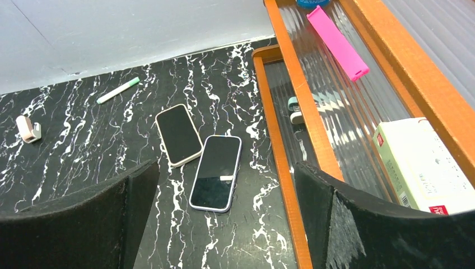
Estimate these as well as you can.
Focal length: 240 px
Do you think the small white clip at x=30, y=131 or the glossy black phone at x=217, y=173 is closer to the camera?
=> the glossy black phone
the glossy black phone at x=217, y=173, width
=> 7.7 cm
